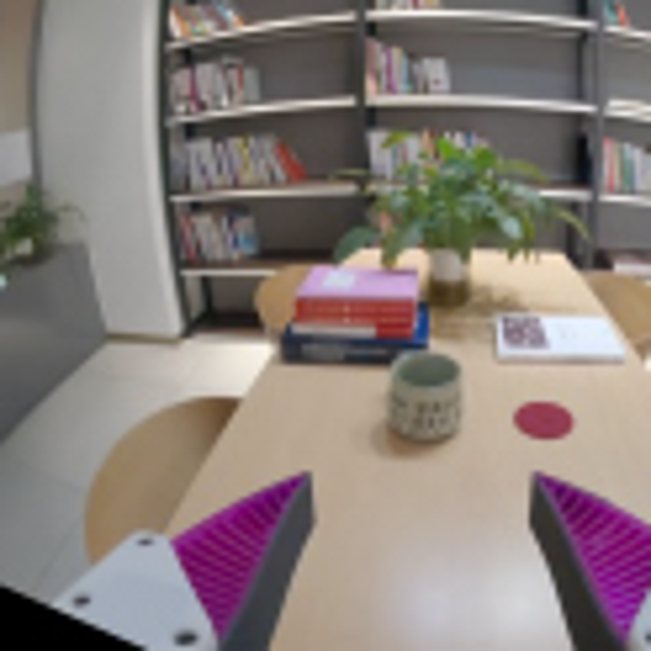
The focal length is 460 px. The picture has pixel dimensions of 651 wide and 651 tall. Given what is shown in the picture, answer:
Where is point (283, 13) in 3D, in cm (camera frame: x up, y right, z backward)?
(162.3, -30.4, -203.5)

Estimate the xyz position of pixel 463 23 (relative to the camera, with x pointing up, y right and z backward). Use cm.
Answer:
(147.2, 60.6, -183.2)

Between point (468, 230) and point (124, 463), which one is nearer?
point (124, 463)

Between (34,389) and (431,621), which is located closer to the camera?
(431,621)

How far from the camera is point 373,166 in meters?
2.140

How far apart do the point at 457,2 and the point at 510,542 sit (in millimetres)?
2340

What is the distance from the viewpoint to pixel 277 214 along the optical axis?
2554mm

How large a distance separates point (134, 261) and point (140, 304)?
261mm

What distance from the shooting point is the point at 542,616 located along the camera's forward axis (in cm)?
33.1

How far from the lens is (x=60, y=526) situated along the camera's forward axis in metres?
1.365

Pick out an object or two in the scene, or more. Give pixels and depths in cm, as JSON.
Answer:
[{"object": "potted plant", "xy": [463, 214], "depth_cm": 78.1}, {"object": "grey patterned cup", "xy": [426, 394], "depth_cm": 55.4}, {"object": "round pink coaster", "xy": [547, 420], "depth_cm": 59.0}, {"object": "light wooden table", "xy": [431, 558], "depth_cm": 42.2}]

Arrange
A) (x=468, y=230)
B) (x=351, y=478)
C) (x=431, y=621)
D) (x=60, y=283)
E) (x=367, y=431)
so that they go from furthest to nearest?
1. (x=60, y=283)
2. (x=468, y=230)
3. (x=367, y=431)
4. (x=351, y=478)
5. (x=431, y=621)

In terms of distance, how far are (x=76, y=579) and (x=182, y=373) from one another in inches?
52.27

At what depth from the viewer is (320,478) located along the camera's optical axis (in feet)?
1.816

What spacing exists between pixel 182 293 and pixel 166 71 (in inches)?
49.36

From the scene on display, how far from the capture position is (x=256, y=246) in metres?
2.596

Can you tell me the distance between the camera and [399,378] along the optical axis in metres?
0.622

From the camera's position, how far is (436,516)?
0.474m
